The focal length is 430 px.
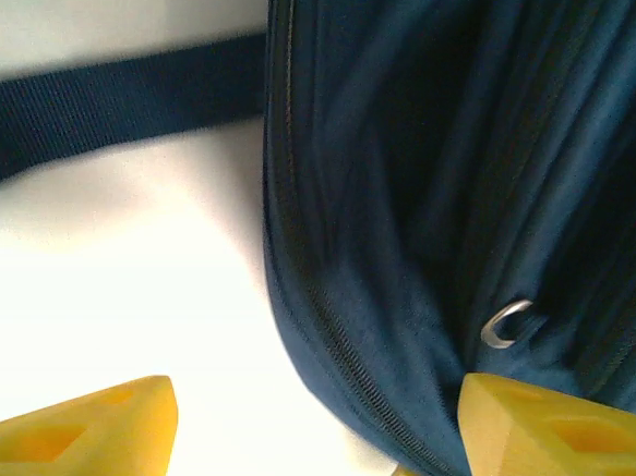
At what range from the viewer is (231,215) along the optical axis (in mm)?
146

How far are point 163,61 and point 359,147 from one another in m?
0.061

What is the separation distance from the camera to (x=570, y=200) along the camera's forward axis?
100 mm

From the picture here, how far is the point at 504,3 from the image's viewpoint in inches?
3.81

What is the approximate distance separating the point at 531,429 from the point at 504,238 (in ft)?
0.166

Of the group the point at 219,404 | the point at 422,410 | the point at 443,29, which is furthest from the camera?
the point at 219,404

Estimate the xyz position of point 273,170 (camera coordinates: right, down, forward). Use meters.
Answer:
(-0.011, -0.017, 0.107)

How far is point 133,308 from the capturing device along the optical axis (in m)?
0.140

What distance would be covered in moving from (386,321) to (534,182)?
0.167 feet

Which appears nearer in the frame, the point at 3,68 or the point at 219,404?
the point at 3,68

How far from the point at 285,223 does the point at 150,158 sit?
5.1 cm

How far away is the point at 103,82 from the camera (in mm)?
114

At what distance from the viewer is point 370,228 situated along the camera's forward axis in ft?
0.370

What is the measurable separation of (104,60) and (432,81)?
0.088 metres

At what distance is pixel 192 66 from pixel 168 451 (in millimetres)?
101

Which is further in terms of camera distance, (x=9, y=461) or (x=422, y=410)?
(x=422, y=410)

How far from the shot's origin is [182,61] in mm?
121

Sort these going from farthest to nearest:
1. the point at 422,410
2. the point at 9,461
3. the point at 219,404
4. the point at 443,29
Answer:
the point at 219,404, the point at 422,410, the point at 443,29, the point at 9,461

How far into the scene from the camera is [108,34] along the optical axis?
0.374 ft

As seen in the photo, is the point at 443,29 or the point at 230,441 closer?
the point at 443,29

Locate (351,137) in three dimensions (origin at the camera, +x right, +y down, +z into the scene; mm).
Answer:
(8, -25, 107)

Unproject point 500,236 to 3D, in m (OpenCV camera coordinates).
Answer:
(0.045, 0.000, 0.106)

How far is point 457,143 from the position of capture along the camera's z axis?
0.109m
